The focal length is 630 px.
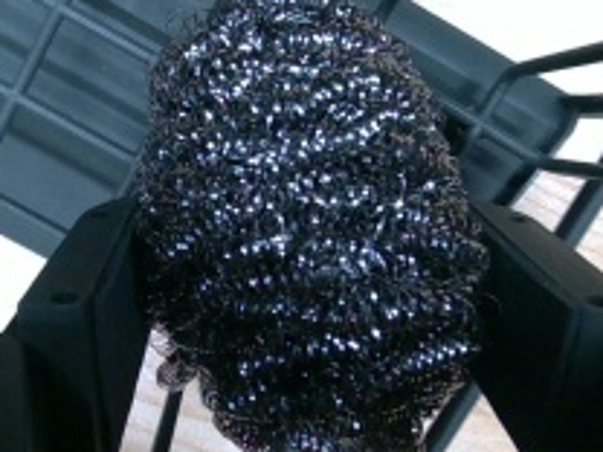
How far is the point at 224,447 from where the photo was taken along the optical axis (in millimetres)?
181

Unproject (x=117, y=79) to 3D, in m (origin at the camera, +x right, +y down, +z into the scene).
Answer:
(-0.041, -0.032, 0.136)

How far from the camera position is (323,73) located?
0.236 ft

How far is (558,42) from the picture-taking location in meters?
0.17

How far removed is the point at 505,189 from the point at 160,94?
86 millimetres

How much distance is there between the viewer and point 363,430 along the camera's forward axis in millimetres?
72

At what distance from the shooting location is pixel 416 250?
0.07 meters

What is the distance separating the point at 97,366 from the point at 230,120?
1.24 inches

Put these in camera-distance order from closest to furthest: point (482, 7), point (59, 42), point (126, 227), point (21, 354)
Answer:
point (21, 354) < point (126, 227) < point (59, 42) < point (482, 7)

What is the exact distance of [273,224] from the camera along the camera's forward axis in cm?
6.8

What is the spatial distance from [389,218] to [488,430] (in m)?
0.14

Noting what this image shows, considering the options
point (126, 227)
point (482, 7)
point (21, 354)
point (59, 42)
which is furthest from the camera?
point (482, 7)

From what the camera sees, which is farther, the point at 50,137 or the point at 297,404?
the point at 50,137

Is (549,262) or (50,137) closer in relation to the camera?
(549,262)

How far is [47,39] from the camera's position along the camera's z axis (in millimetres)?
128

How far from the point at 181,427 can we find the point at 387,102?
136mm

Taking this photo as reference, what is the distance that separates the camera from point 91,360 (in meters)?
0.07

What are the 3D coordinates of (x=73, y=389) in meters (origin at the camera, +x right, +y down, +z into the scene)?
(-0.025, 0.018, 0.069)

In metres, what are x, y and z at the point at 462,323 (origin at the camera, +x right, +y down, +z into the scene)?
(0.018, 0.011, 0.074)

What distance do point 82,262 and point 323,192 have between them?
0.101ft

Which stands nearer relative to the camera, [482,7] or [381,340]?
[381,340]

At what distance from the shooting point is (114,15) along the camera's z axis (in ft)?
0.43

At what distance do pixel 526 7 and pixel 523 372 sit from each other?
12.1cm
